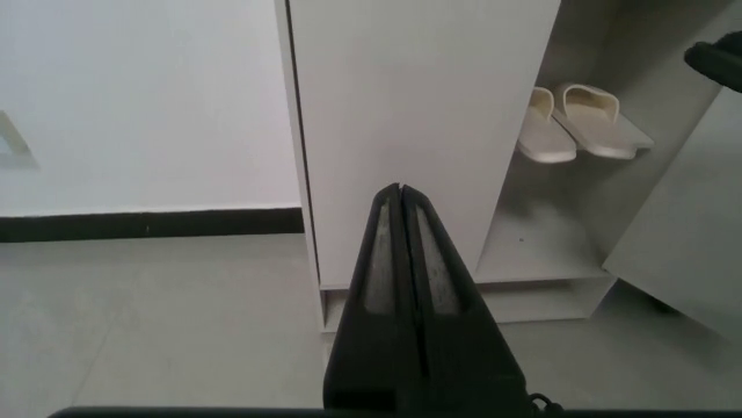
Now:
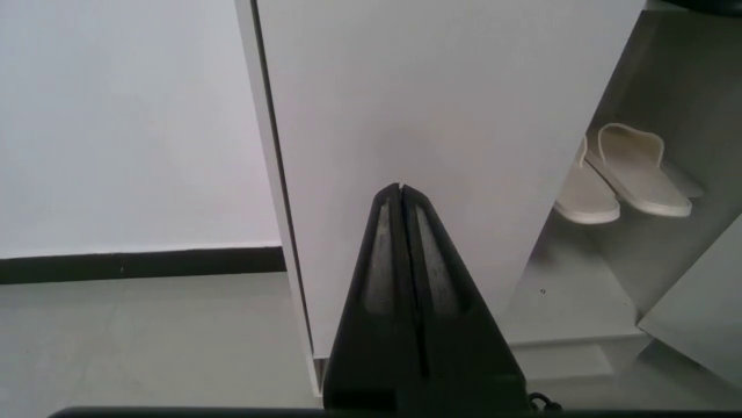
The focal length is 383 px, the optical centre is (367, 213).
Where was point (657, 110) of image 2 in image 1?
[617, 78]
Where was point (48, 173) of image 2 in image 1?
[88, 136]
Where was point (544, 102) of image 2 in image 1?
[503, 50]
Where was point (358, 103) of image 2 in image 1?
[362, 47]
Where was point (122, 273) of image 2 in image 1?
[147, 232]
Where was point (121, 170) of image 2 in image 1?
[151, 133]
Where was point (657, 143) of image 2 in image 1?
[614, 102]
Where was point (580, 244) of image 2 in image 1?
[556, 202]
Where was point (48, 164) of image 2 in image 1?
[88, 127]
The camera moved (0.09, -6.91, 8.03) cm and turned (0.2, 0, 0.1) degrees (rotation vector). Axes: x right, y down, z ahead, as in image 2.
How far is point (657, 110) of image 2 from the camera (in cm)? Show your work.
Match in image 1: (617, 78)
Lens distortion: small
Without the rotation = (617, 78) rotated by (-0.2, 0, -0.1) degrees = (616, 79)
Disparity in x = 616 - 657 = -41 px
Pixels from centre = 616 - 367 = 249 px
Depth = (focal length * move right - pixels from centre * move ahead) / disparity = (383 * 0.09 - 249 * 8.03) / (-41) = (34.47 - 1999.47) / (-41) = -1965 / (-41) = 47.9 cm
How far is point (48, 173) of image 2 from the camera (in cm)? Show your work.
Match in image 1: (88, 136)
Lens distortion: small
Without the rotation = (88, 136) rotated by (-0.2, 0, -0.1) degrees = (88, 138)
Disparity in x = 88 - 48 = 40 px
Pixels from centre = 88 - 367 = -279 px
Depth = (focal length * move right - pixels from centre * move ahead) / disparity = (383 * 0.09 - (-279) * 8.03) / 40 = (34.47 - (-2240.37)) / 40 = 2274.84 / 40 = 56.9 cm
